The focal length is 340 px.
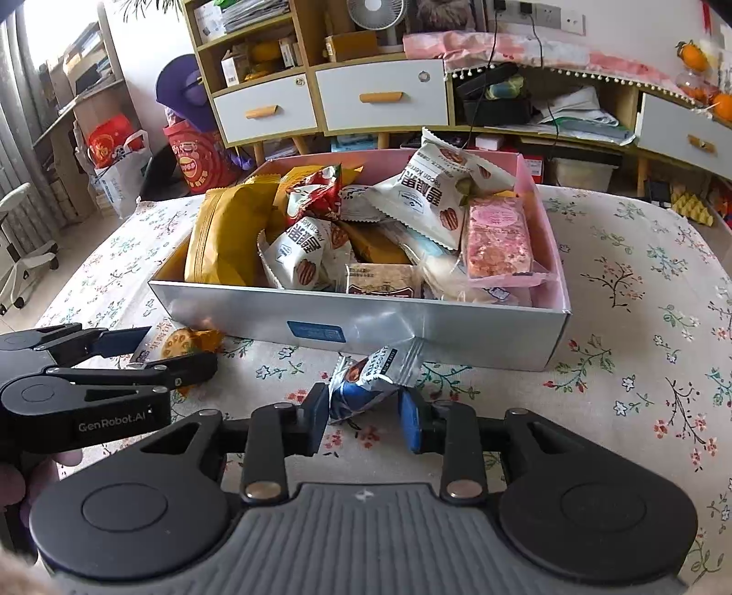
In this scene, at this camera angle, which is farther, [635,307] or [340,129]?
[340,129]

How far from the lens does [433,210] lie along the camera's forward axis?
0.202 m

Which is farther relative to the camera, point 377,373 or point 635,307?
point 635,307

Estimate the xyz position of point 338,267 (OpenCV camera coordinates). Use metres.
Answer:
(-0.014, -0.026, 0.196)

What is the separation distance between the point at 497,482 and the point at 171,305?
0.719 ft

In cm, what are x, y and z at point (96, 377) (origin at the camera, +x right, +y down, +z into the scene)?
(-12.8, 3.2, 12.5)

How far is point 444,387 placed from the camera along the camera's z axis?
0.165 meters

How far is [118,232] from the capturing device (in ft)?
1.354

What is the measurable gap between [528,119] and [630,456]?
2.943 ft

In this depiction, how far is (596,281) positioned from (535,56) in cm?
78.3

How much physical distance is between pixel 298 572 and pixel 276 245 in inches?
7.69

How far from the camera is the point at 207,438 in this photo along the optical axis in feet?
0.241

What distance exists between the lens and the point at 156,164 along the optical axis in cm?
114.5

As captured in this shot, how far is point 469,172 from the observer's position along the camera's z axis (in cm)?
19.3

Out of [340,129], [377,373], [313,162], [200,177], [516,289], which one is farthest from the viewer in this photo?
[200,177]

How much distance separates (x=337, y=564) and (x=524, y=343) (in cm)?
13.6

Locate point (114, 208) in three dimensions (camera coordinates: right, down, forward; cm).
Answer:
(-126.5, -52.5, 133.8)

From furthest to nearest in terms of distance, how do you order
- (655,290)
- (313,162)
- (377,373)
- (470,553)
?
(313,162) → (655,290) → (377,373) → (470,553)

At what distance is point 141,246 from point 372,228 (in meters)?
0.310

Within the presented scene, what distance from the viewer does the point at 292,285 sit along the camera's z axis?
17.8cm

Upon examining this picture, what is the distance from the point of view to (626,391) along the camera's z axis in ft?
0.459

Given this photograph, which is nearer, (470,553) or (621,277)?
(470,553)

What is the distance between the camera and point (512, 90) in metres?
0.660
